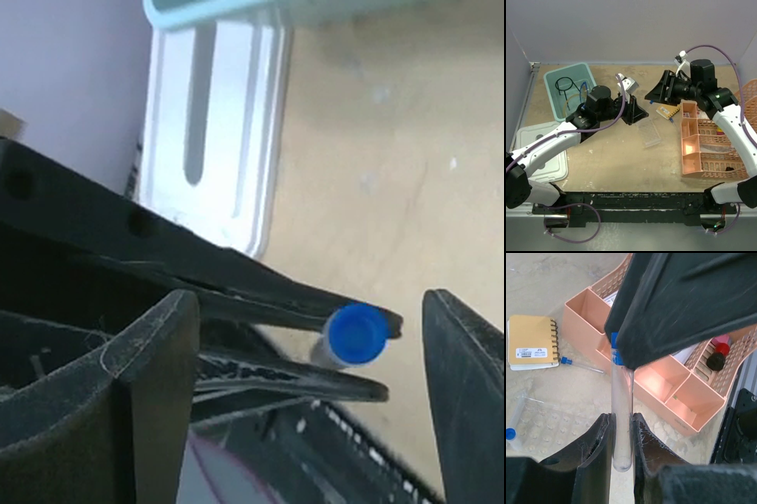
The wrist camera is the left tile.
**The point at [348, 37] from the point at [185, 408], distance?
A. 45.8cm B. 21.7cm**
A

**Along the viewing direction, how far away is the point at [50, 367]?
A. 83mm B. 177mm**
B

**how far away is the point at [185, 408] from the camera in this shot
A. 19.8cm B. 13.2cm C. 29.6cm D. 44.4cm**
B

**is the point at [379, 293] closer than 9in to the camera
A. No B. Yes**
A

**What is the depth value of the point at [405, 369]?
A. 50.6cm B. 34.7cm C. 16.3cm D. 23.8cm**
A

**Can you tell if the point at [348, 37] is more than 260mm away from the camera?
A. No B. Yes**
B

